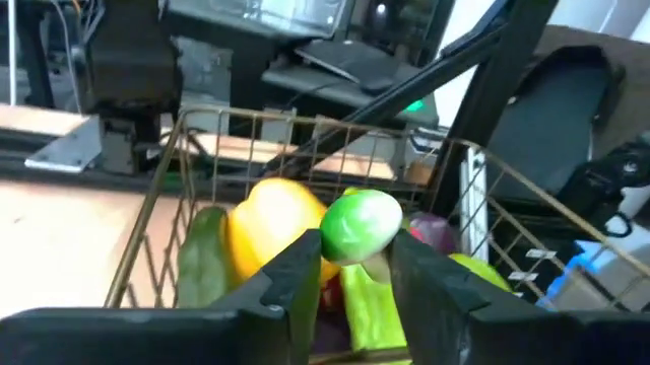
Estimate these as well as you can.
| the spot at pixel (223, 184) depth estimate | 36.4 cm |
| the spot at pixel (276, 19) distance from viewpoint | 73.1 cm |
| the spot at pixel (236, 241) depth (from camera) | 21.8 cm |
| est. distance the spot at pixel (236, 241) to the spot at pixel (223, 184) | 16.0 cm |
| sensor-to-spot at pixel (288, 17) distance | 73.8 cm |
